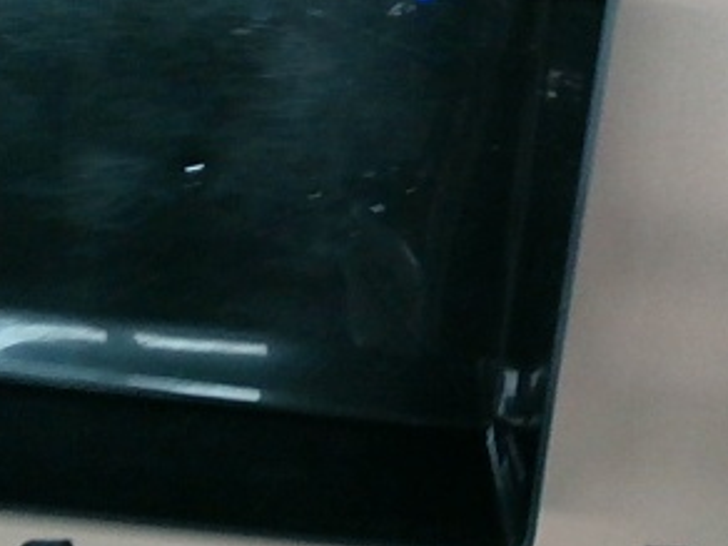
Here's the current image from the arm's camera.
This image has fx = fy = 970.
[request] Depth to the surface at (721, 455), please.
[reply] 46.7cm
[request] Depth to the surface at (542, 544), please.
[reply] 48.9cm
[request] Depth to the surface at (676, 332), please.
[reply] 44.9cm
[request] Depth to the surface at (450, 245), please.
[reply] 44.4cm
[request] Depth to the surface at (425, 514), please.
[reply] 40.9cm
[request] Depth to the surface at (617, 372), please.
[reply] 45.8cm
